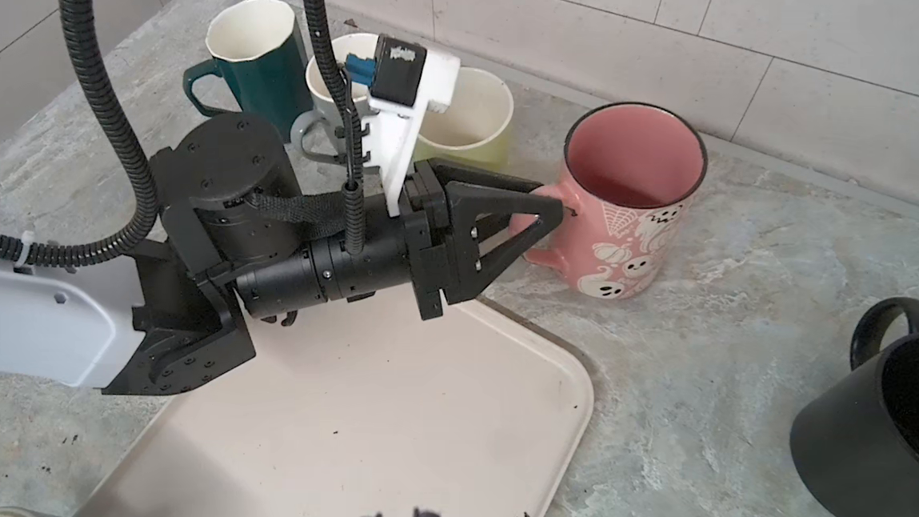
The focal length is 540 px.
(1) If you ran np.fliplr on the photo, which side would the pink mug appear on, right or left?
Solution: left
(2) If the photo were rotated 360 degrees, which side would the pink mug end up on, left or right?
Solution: right
